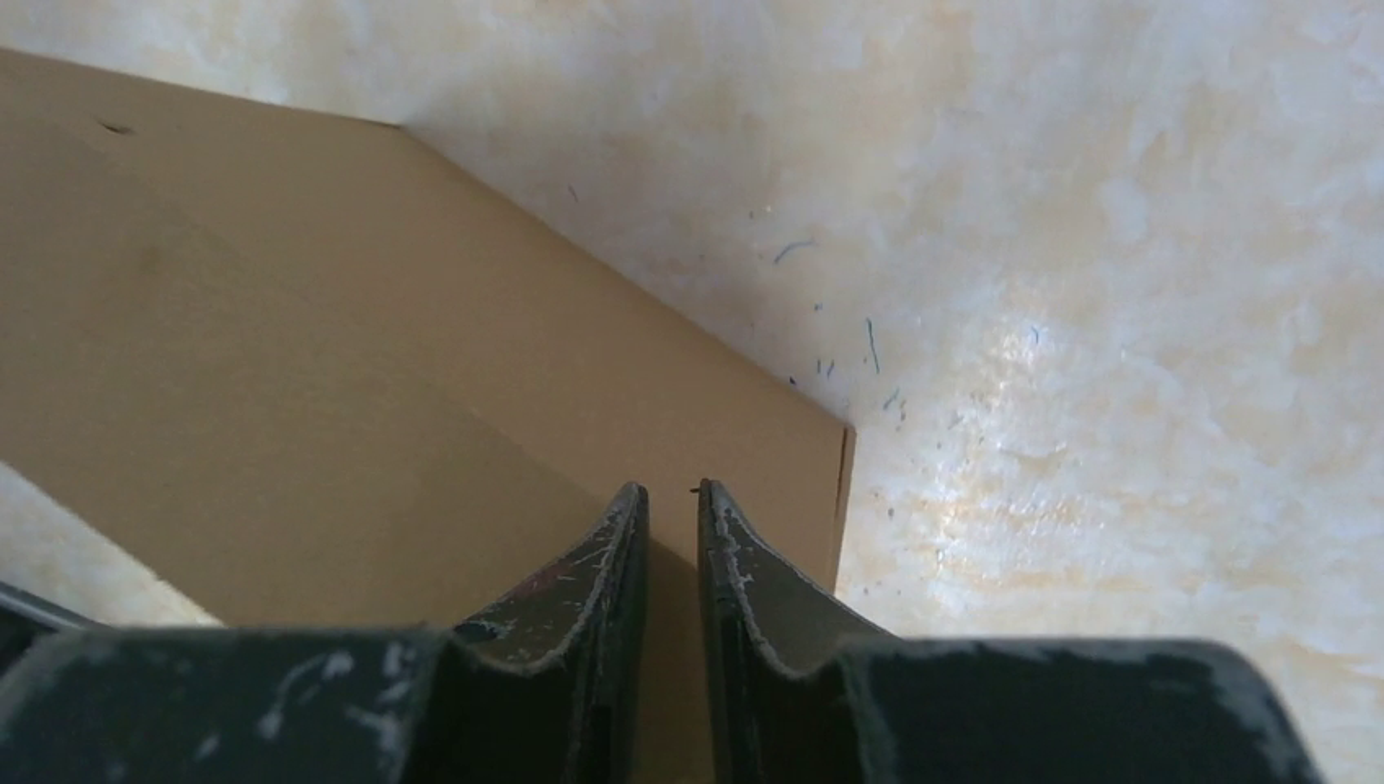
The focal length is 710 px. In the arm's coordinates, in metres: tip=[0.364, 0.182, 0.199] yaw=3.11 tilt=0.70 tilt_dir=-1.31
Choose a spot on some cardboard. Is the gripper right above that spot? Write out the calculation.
Cardboard: at (343, 391)
Where the gripper would land: (773, 363)
Offset right in the picture ≈ -0.075 m
Offset up in the picture ≈ 0.020 m, after correcting for the viewing angle (in raw pixels, the point is below the landing spot)
Picture right, in the arm's axes = (cos(yaw), sin(yaw)) = (cos(3.11), sin(3.11)) = (-1.000, 0.032)
Picture up, in the arm's axes = (-sin(yaw), cos(yaw)) = (-0.032, -1.000)
Move = offset right × picture right + offset up × picture up = -0.075 × (-1.000, 0.032) + 0.020 × (-0.032, -1.000) = (0.074, -0.022) m
New position = tip + move = (0.364, 0.182) + (0.074, -0.022) = (0.438, 0.160) m
Length of the move = √(0.074² + (-0.022)²) = 0.077 m
Lined up (within 0.02 m)? 0.077 ≥ 0.02, so no
